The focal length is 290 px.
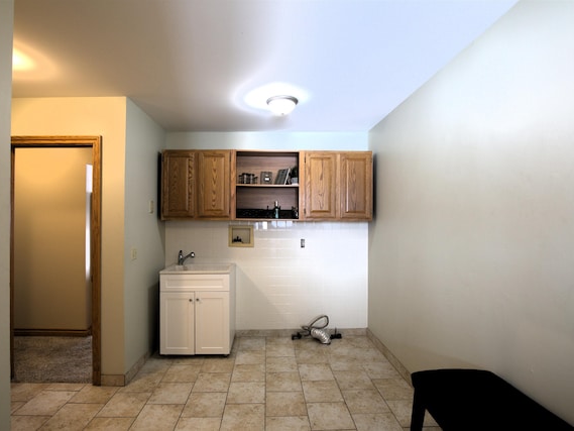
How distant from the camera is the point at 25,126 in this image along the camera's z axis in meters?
2.56

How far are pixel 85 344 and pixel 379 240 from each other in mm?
3887

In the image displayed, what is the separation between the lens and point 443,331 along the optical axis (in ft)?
7.31

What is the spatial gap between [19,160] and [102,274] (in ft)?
8.45

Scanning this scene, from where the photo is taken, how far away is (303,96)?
2.70m

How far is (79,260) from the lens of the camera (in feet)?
12.4

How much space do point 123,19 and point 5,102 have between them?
838 mm

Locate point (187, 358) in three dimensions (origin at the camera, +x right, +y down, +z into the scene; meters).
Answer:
(-1.12, 1.60, 3.17)

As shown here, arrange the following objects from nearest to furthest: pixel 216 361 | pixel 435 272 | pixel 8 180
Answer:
pixel 8 180
pixel 435 272
pixel 216 361

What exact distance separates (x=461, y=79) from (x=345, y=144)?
6.24 feet

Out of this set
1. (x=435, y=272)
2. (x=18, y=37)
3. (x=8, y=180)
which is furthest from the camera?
(x=435, y=272)

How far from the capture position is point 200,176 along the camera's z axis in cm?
345

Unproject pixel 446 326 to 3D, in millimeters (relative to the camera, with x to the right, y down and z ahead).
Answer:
(1176, 824, 2190)

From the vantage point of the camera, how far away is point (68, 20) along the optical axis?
1.60 meters

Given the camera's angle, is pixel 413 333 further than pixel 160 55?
Yes

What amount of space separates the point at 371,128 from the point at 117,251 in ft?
10.6

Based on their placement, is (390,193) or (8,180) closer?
(8,180)

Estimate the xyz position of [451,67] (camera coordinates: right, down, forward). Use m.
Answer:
(1.18, -1.07, 2.13)

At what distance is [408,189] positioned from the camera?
9.27 feet

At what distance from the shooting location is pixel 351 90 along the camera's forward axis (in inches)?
102

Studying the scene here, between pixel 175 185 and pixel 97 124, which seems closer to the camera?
pixel 97 124

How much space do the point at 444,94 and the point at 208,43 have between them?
1752mm

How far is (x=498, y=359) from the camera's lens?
5.57 ft
